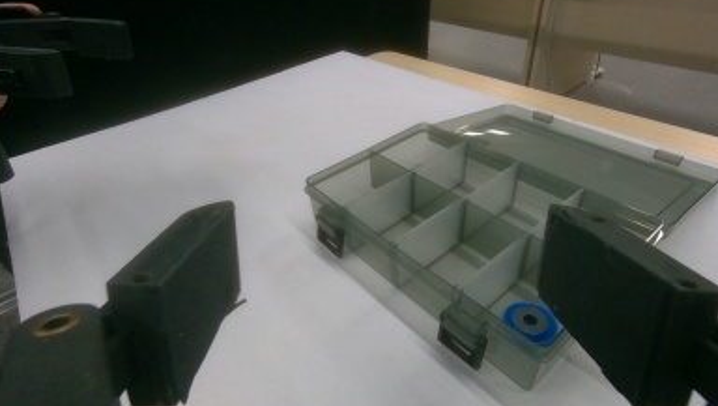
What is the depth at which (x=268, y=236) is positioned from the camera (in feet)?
1.037

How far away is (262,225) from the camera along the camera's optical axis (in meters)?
0.328

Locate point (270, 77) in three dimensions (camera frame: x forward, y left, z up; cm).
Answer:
(58.6, 13.0, 18.3)

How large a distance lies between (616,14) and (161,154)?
171.4 centimetres

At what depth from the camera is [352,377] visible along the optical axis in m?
0.220

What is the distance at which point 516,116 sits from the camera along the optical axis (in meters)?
0.427

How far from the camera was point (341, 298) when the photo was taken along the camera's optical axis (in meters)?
0.263

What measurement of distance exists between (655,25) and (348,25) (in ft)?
3.800

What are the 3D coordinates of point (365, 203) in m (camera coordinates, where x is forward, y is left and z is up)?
(0.282, -0.004, 0.000)

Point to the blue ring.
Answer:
(528,326)

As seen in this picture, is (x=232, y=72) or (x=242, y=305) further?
(x=232, y=72)

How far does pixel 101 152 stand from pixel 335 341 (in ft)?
1.201

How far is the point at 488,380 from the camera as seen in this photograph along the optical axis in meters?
0.213

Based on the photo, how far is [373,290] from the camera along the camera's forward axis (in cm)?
26.6

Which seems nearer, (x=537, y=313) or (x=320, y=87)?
(x=537, y=313)

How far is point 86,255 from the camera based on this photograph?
1.032ft

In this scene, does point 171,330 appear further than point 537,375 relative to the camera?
No

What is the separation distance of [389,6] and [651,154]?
37.59 inches
